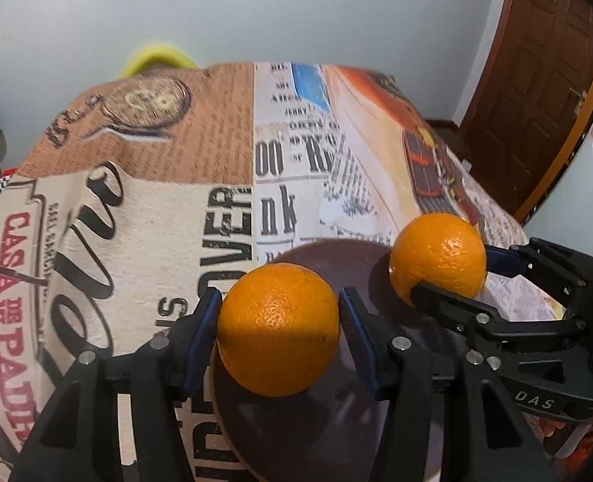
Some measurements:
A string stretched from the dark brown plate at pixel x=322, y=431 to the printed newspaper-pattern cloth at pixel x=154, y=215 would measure 21.6 cm.
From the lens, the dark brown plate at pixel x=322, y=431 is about 12.7 cm away.
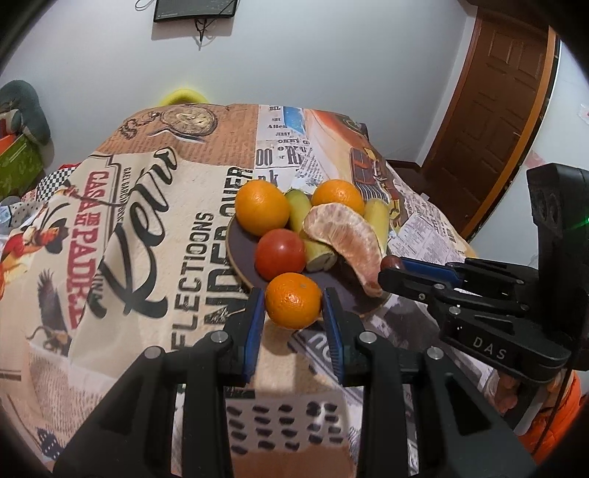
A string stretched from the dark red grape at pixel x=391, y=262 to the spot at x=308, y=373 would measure 11.2 cm.
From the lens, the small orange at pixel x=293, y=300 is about 11.2 cm away.
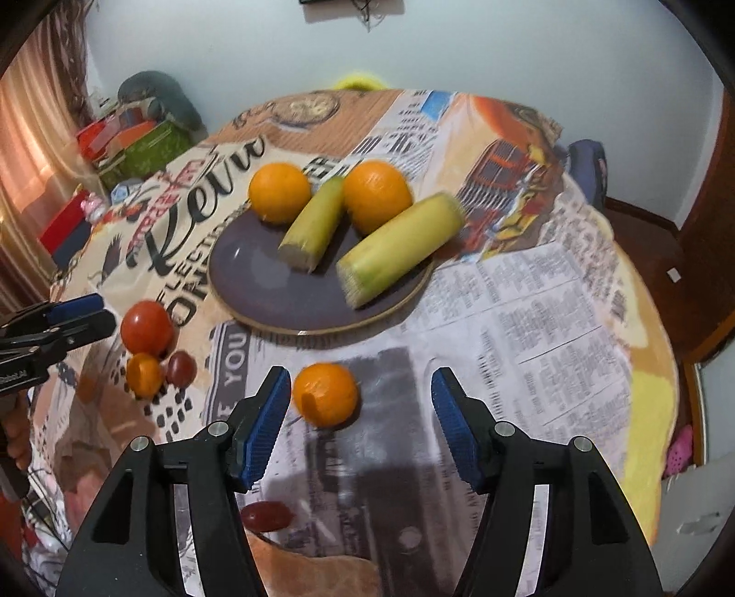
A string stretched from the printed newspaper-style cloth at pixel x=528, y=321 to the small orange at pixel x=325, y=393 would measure 15.0 cm.
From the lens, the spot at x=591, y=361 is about 15.5 cm away.
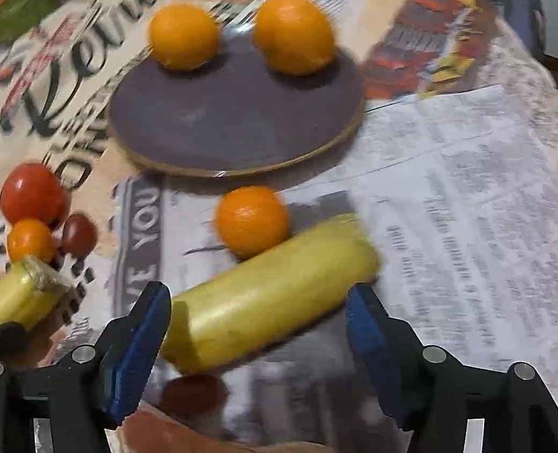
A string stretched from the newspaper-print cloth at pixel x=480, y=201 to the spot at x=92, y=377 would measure 21.0 cm.
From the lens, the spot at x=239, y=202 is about 15.5 cm away.
